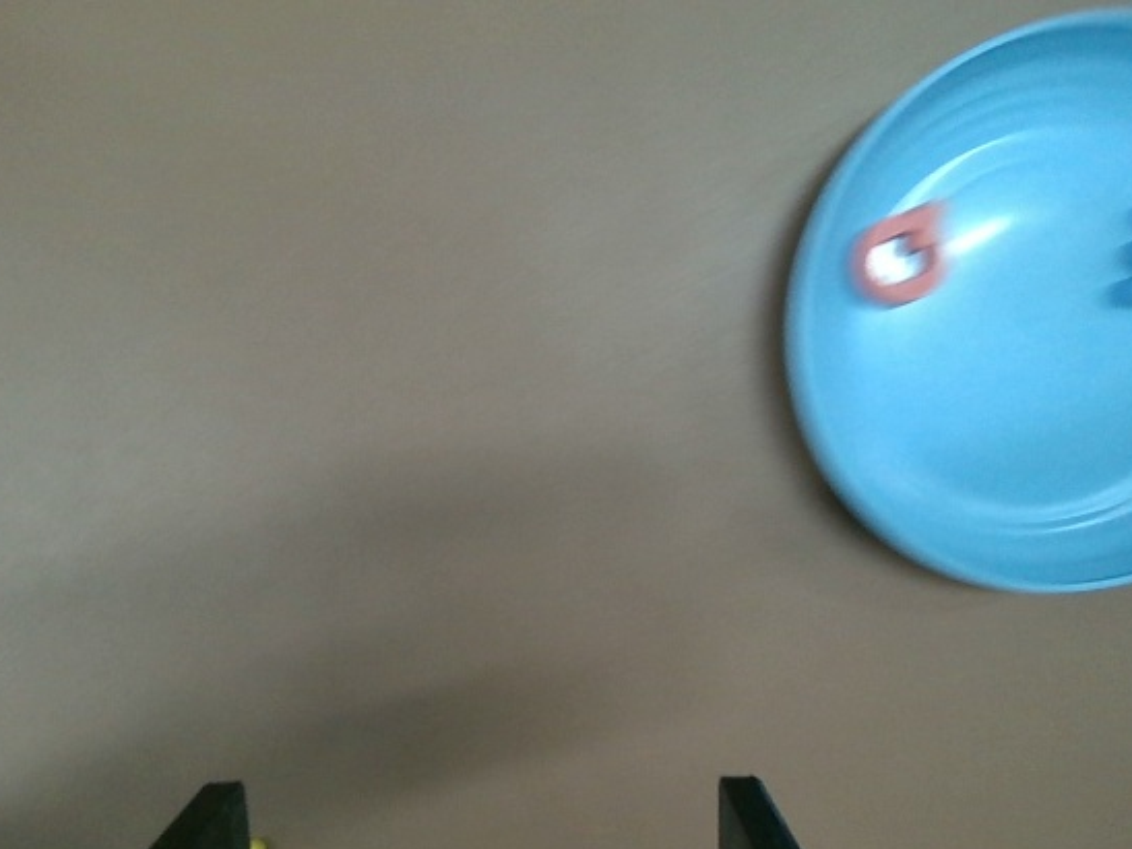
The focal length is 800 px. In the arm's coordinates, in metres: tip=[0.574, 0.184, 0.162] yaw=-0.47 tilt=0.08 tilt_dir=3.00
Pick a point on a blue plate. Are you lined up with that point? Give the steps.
Blue plate: pixel (990, 321)
Where the gripper would land: (537, 587)
Offset right in the image ≈ 0.172 m
Offset up in the image ≈ 0.105 m
Image right, in the arm's axes = (cos(yaw), sin(yaw)) = (cos(-0.47), sin(-0.47)) = (0.892, -0.453)
Image up, in the arm's axes = (-sin(yaw), cos(yaw)) = (0.453, 0.892)
Move = offset right · image right + offset up · image up = 0.172 · (0.892, -0.453) + 0.105 · (0.453, 0.892) = (0.201, 0.016) m
Target = tip + move = (0.574, 0.184) + (0.201, 0.016) = (0.775, 0.200) m
Length of the move = √(0.201² + 0.016²) = 0.202 m
Lined up (within 0.02 m)? 0.202 ≥ 0.02, so no
